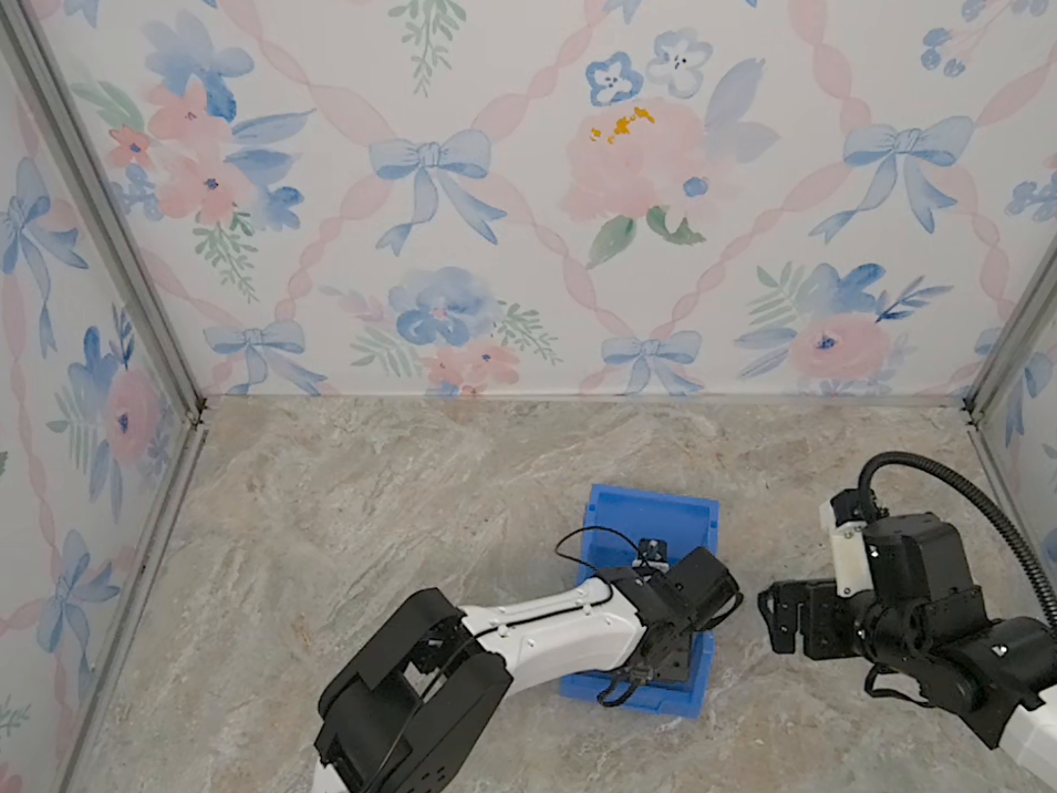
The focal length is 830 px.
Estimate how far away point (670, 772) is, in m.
0.883
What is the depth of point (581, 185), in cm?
100.2
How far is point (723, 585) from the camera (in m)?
0.777
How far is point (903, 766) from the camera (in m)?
0.888
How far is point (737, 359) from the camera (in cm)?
121.3
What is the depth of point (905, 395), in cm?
126.0
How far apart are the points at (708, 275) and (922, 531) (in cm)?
58.7
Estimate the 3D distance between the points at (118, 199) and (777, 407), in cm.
91.9
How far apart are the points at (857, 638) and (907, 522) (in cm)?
11.2
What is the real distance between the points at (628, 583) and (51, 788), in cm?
70.3
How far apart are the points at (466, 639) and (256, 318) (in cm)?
76.5
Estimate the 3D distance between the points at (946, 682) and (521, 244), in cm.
73.1
